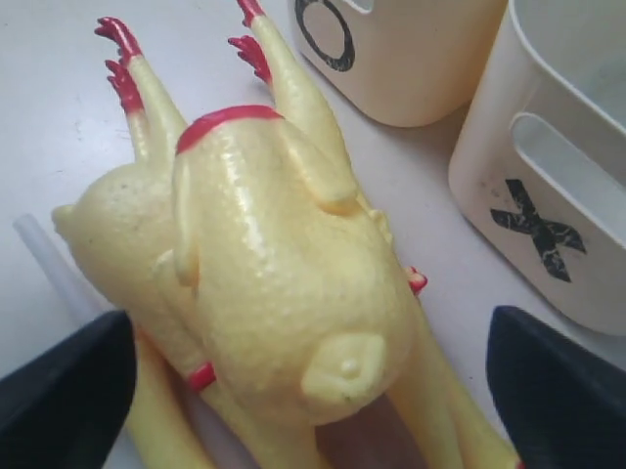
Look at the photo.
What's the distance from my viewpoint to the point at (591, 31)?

12.9 inches.

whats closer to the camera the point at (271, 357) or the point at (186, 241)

The point at (271, 357).

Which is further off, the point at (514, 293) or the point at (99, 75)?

The point at (99, 75).

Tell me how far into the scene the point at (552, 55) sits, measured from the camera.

12.5 inches.

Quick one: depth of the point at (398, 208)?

12.5 inches.

